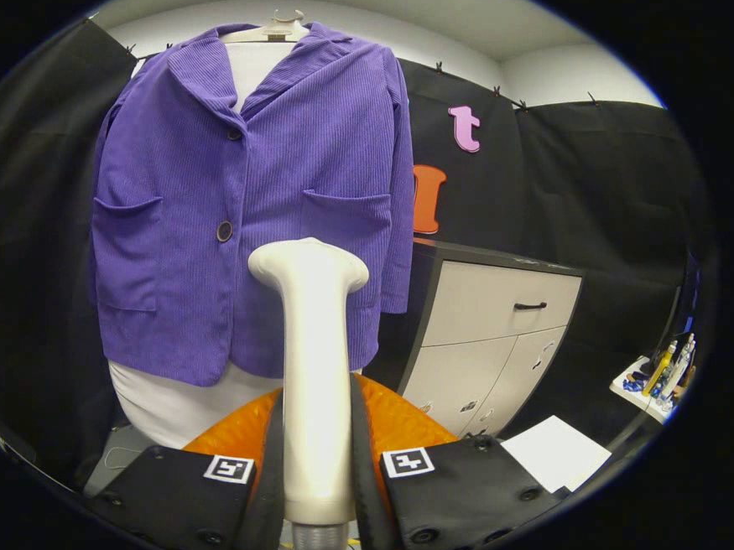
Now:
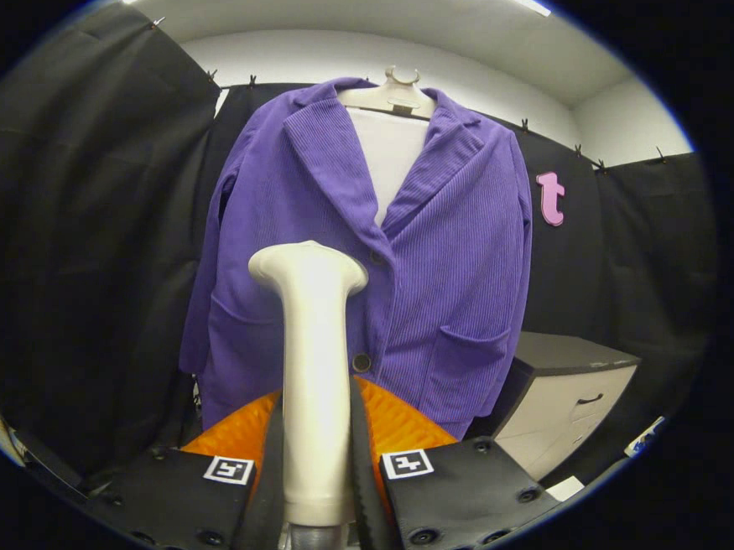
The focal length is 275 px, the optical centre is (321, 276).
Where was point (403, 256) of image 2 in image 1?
[258, 131]
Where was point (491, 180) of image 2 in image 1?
[355, 76]
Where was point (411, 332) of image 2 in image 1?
[272, 196]
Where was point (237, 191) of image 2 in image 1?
[121, 114]
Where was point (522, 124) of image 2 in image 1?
[436, 66]
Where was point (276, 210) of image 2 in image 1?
[151, 120]
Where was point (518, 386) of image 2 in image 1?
[426, 273]
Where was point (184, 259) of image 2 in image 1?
hidden
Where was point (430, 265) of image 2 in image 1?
[287, 137]
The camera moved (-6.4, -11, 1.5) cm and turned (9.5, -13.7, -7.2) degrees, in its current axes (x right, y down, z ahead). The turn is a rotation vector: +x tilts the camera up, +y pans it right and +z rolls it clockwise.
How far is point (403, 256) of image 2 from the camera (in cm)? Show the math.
Match in image 1: (258, 131)
Lens distortion: too large to triangulate
Estimated depth ≈ 26.4 cm
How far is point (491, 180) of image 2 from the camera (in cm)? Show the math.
Match in image 1: (355, 76)
Lens distortion: too large to triangulate
Estimated depth ≈ 27.5 cm
